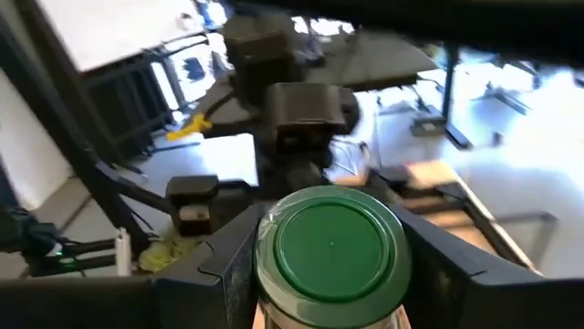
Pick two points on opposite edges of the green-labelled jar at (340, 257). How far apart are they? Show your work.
Physical size ≈ 4.2 cm
Edges: (255, 257), (410, 257)
Size in pixels = 410 - 255 = 155 px
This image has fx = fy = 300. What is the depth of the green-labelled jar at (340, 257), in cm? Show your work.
Distance = focal length × physical size / size in pixels = 300 × 4.2 / 155 = 8.1 cm
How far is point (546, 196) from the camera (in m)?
1.683
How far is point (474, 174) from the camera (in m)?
1.928
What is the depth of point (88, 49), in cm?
223.0
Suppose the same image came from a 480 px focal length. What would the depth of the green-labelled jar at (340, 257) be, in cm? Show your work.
Distance = focal length × physical size / size in pixels = 480 × 4.2 / 155 = 13.0 cm
